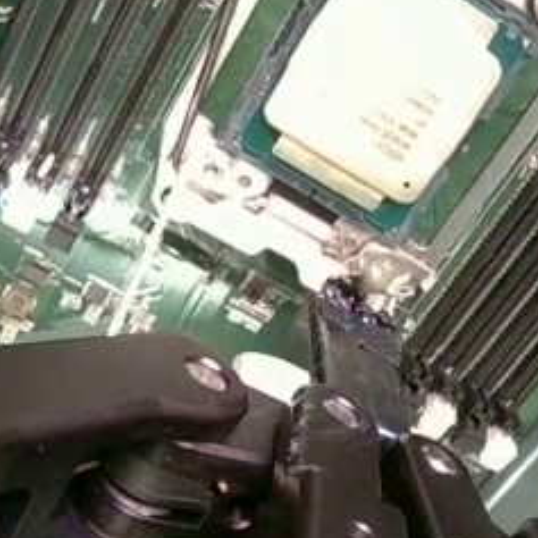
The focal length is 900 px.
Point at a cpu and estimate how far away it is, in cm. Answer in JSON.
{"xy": [391, 78], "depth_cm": 19.7}
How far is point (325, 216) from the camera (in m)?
0.22
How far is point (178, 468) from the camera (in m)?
0.11
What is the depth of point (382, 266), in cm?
22.3
